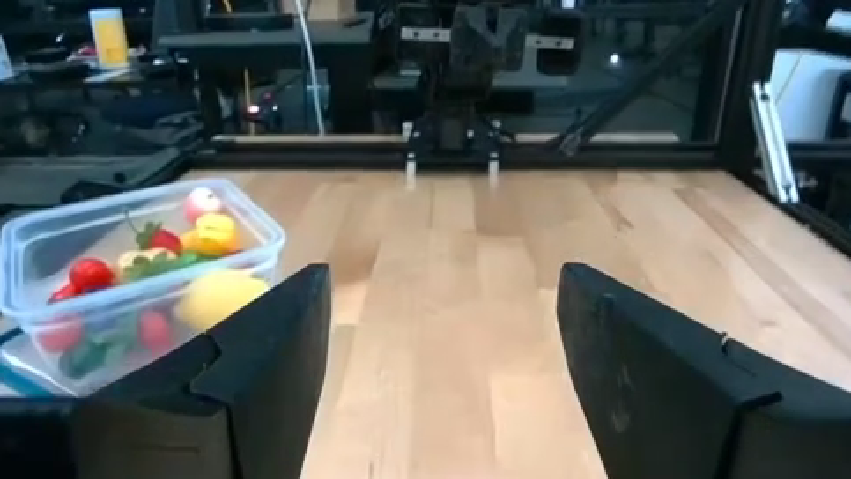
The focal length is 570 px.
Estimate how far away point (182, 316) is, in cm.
35.7
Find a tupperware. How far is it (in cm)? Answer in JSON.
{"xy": [57, 236], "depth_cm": 43.5}
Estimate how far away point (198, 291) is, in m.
0.353
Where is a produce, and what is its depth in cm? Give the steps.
Pixel: (221, 293)
Endpoints: (180, 319), (248, 274)
Size in the image = √((248 - 180)² + (319 - 274)²) = 82 px
Real size ≈ 5.0 cm
Depth = focal length · real size / size in the image = 570 · 5.0 / 82 = 34.8 cm
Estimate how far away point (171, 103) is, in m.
2.948
